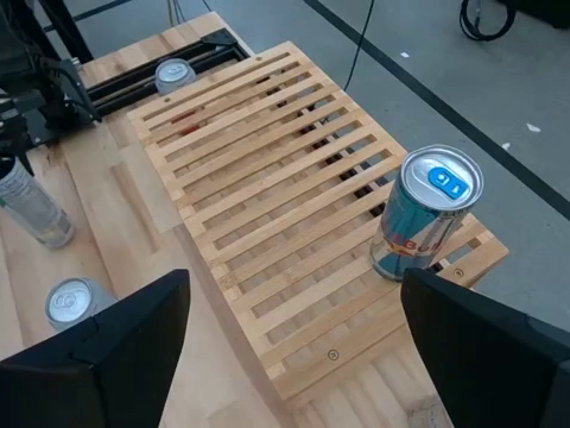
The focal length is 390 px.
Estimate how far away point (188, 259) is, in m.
0.58
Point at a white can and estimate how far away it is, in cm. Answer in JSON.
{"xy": [18, 192], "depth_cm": 49.9}
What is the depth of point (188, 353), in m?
0.51
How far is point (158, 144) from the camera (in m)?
0.48
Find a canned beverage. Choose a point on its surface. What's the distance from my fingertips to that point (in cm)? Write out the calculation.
Where the fingertips would meet: pixel (300, 282), depth ≈ 10.9 cm
Canned beverage: pixel (437, 189), depth ≈ 24.8 cm
Ahead = object depth - fingertip depth = 24.8 - 10.9 = 13.9 cm
Right of the fingertips ≈ 10.3 cm
Down from the fingertips ≈ -3.6 cm
Total distance = √(ahead² + right² + down²) = √(13.9² + 10.3² + (-3.6)²) = 17.7 cm
